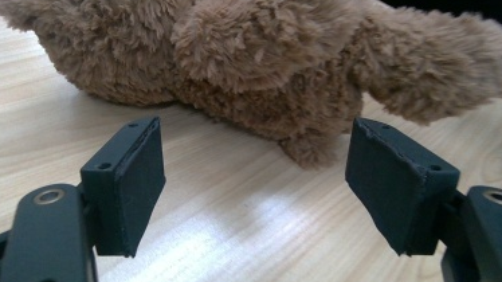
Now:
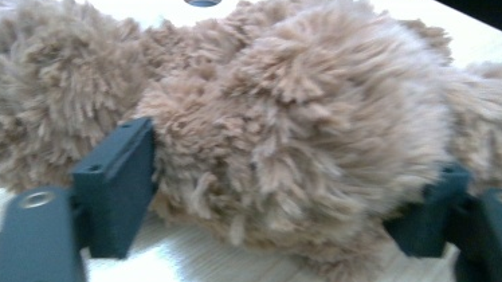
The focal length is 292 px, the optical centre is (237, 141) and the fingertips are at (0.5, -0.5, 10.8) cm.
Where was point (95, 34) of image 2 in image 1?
out of view
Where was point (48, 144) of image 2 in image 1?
[130, 31]
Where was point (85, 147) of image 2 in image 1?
[152, 36]
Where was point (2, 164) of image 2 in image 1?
[98, 42]
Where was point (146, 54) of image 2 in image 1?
out of view
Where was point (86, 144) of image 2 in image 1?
[153, 35]
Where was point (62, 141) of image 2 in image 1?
[138, 31]
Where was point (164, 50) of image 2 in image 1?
out of view
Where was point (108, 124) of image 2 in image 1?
[167, 24]
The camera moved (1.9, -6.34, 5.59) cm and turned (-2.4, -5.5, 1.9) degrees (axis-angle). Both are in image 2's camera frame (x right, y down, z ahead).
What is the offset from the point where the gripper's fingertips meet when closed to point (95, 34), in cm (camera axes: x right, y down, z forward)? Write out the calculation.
In image 1: out of view, so can't triangulate
Estimated depth ~ 9.9 cm
Right of the camera = (x - centre x) * depth / focal length = (95 - 237) * 9.9 / 292 = -4.8 cm
Down from the camera = (y - centre y) * depth / focal length = (34 - 141) * 9.9 / 292 = -3.6 cm
Offset = (right, down, depth) - fingertips = (-4.8, -3.6, 9.9) - (0.5, -0.5, 10.8) = (-5.3, -3.1, -0.9) cm
Would closing now pinch that exact spot? no
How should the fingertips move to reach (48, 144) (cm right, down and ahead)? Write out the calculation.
In image 1: (130, 31)
Lens distortion: small
Corrected for the turn = (130, 31) rotated by (2.4, 5.5, -1.9) degrees = (156, 24)
Disparity in y = 24 - 144 = -120 px
Pixels from centre = 24 - 141 = -117 px
Depth = (focal length * move down - pixels from centre * move ahead) / disparity = (292 * (-6.34) - (-117) * 5.59) / (-120) = (-1851.28 - (-654.03)) / (-120) = -1197.25 / (-120) = 10.0 cm
Right of the camera = (x - centre x) * depth / focal length = (48 - 237) * 10.0 / 292 = -6.5 cm
Down from the camera = (y - centre y) * depth / focal length = (144 - 141) * 10.0 / 292 = 0.1 cm
Offset = (right, down, depth) - fingertips = (-6.5, 0.1, 10.0) - (0.5, -0.5, 10.8) = (-7.0, 0.6, -0.8) cm
Would closing now pinch that exact spot? no
